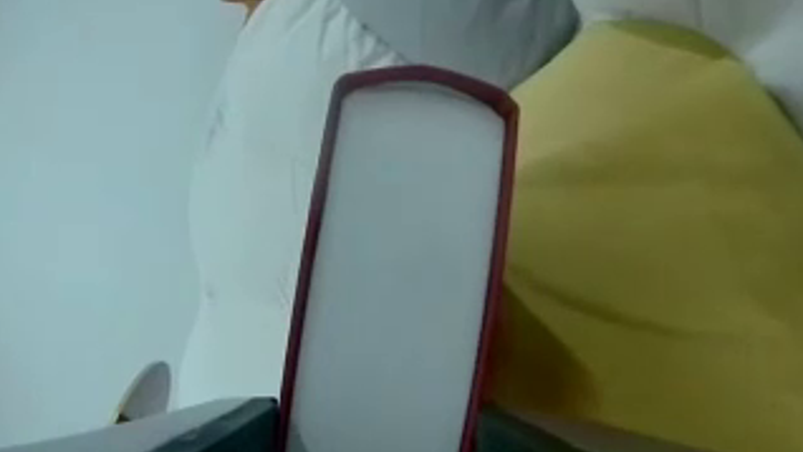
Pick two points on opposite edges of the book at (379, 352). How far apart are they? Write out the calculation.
Actual span ≈ 4.9 cm
Edge pixels: (289, 338), (484, 370)
Span in the image = sqrt((484 - 289)^2 + (370 - 338)^2) = 198 px
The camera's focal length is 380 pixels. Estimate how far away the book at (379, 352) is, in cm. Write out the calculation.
Distance = focal length * actual span / span in the image = 380 * 4.9 / 198 = 9.4 cm
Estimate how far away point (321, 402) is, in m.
0.089
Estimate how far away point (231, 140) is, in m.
0.490
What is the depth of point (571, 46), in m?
0.239
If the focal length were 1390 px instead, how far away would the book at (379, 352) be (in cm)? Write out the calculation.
Distance = focal length * actual span / span in the image = 1390 * 4.9 / 198 = 34.4 cm
